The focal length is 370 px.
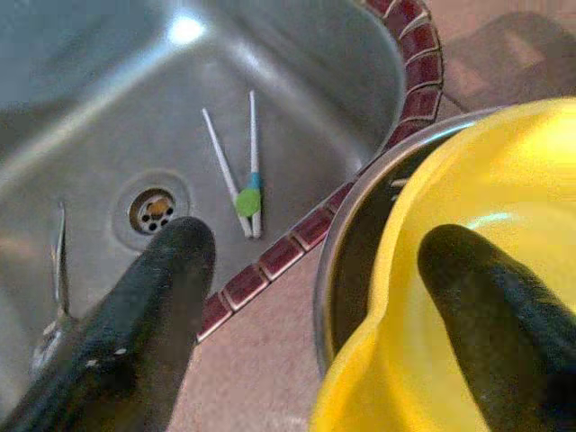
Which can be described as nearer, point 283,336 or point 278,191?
point 283,336

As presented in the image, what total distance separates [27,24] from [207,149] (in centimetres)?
18.0

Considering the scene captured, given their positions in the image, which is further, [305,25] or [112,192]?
[112,192]

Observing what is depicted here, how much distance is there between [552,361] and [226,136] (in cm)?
34.5

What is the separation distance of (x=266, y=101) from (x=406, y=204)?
0.30m

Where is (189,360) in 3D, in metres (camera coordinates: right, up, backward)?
(-0.022, -0.032, -0.079)

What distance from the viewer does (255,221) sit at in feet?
1.07

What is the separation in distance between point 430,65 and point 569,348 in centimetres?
15.4

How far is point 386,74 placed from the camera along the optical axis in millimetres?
209

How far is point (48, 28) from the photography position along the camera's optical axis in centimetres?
32.0

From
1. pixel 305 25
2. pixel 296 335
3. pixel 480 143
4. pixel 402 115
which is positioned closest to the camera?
pixel 480 143

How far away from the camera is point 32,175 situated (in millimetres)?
387

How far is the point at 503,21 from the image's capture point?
17.6 centimetres

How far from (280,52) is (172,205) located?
0.18 m

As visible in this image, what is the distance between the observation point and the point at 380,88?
23.0 cm

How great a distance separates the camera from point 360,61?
0.781ft

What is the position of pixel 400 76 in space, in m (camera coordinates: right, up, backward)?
(0.059, 0.072, -0.186)

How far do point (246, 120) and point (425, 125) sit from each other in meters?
0.24

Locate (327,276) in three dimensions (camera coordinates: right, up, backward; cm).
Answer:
(1.3, -2.0, -11.8)

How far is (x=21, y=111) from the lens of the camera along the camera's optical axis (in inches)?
14.10

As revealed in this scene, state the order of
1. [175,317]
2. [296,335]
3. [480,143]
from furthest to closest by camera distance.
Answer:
[296,335]
[480,143]
[175,317]

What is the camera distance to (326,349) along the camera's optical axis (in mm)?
113

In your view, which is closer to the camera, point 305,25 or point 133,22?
point 305,25
